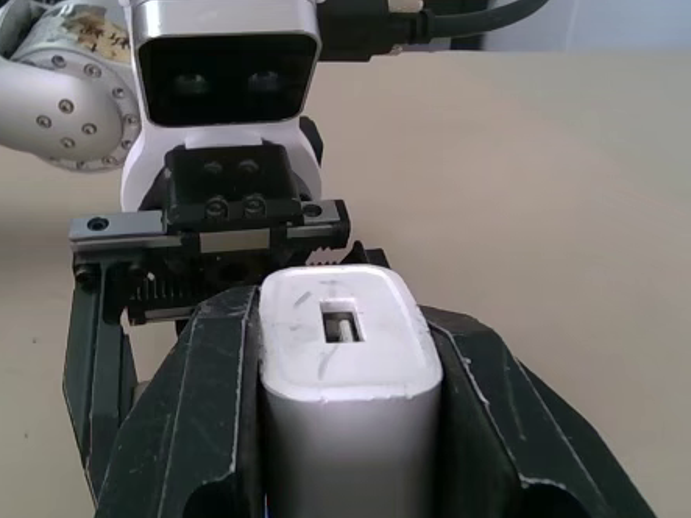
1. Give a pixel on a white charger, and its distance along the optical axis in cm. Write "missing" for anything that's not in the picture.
(348, 411), 7 centimeters
